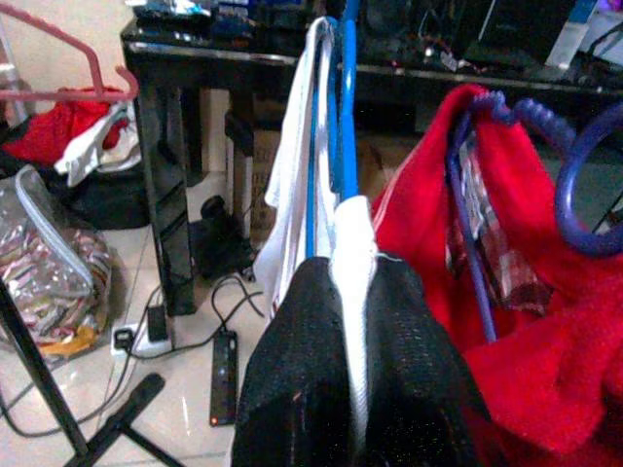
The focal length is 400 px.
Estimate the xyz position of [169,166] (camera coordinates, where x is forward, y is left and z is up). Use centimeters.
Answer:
(87.6, 31.6, 14.3)

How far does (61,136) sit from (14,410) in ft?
2.580

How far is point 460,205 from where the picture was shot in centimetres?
20.5

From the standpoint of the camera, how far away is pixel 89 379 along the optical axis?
94.3 centimetres

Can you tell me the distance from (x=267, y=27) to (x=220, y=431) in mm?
906

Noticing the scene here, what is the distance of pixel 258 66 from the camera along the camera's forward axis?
0.721 metres

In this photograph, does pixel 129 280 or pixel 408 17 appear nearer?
pixel 408 17

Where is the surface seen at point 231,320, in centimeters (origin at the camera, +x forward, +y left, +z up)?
(112.1, 22.8, -25.8)

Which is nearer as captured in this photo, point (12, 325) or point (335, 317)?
point (335, 317)

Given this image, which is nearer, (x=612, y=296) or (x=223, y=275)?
(x=612, y=296)

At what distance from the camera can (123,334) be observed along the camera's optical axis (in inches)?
38.55

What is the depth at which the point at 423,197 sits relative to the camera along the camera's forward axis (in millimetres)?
200

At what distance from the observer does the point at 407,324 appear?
6.6cm

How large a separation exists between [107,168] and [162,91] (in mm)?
620

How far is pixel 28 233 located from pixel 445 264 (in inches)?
45.70

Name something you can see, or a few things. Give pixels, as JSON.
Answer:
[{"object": "blue hanger", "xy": [345, 108]}]

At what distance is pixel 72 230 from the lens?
1.007m

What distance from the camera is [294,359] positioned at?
0.062 meters
